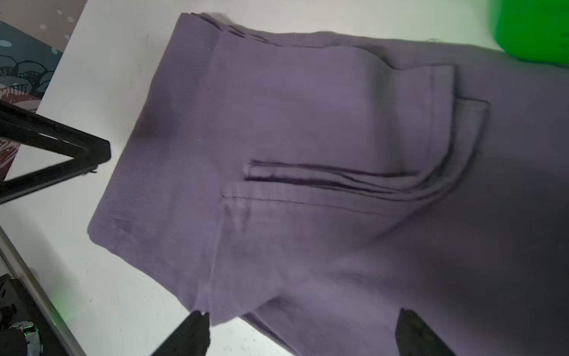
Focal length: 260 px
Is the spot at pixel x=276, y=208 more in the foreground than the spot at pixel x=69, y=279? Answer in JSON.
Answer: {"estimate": true}
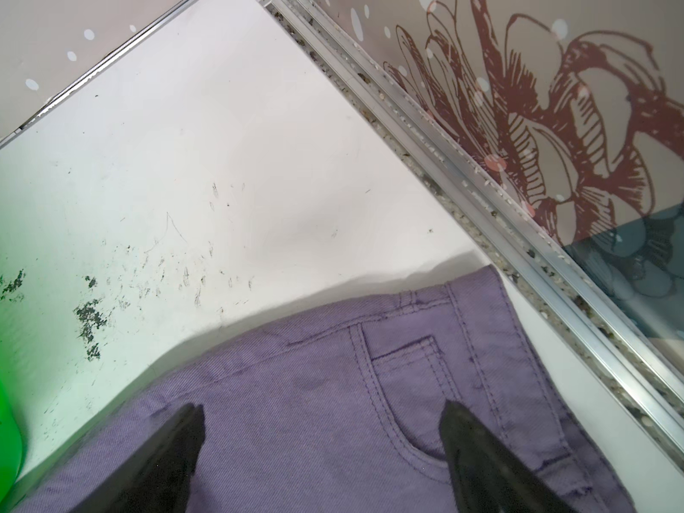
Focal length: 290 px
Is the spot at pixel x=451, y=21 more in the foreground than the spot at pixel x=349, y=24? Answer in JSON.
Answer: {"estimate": true}
